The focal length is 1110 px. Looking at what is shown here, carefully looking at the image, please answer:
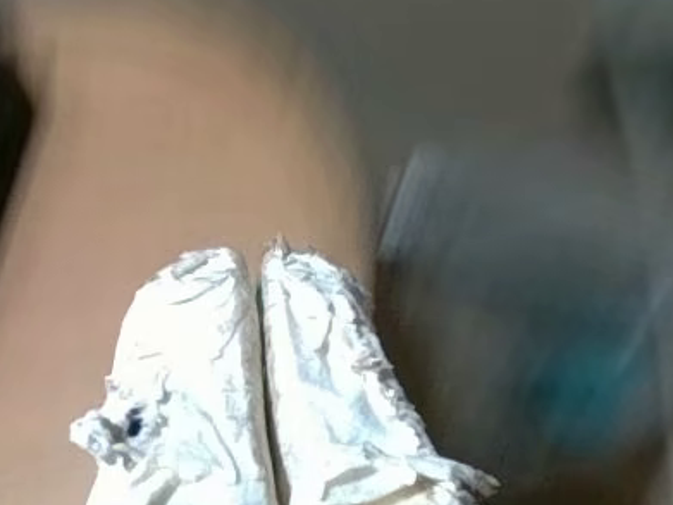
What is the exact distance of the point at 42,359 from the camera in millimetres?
466

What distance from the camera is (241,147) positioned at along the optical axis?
18.59 inches

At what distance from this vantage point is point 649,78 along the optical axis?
0.73 meters

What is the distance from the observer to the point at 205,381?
0.323 feet

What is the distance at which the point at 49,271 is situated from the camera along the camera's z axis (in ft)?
1.59
